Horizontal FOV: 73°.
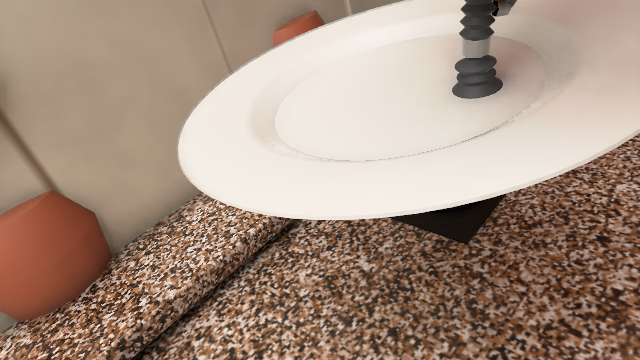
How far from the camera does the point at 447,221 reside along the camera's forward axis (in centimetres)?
48.7

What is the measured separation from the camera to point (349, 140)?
217 mm

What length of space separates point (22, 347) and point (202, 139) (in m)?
0.369

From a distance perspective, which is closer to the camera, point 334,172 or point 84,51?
point 334,172

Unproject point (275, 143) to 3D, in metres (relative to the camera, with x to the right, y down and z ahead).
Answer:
(-0.023, -0.019, 0.226)

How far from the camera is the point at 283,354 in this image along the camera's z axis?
40.3 cm

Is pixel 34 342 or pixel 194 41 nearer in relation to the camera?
pixel 34 342

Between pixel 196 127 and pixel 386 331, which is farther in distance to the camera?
pixel 386 331

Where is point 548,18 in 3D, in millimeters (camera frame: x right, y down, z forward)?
(130, -92, 248)

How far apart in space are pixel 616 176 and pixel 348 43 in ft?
1.182

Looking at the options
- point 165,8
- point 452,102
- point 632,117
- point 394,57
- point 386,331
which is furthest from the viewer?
point 165,8

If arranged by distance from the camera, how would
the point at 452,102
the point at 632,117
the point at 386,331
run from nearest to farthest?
the point at 632,117 → the point at 452,102 → the point at 386,331

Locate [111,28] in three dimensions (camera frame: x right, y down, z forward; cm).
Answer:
(-23.1, -16.8, 48.1)

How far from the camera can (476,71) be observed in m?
0.211

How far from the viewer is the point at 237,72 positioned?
318 mm

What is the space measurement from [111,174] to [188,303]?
0.184 metres

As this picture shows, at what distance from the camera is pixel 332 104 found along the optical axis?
258 millimetres

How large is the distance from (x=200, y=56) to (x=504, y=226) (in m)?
0.422

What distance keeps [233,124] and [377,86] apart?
89 millimetres

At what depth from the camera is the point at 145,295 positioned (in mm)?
460

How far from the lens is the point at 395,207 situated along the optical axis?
14.6cm

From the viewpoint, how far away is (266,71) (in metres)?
0.307

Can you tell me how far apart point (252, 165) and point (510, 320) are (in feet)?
0.946
